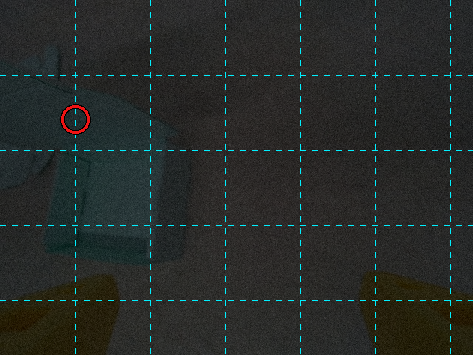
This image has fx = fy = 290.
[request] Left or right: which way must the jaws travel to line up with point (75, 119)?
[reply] left
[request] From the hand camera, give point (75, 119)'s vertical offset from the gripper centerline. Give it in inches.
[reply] 0.7 up
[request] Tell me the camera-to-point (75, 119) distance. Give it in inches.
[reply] 8.5
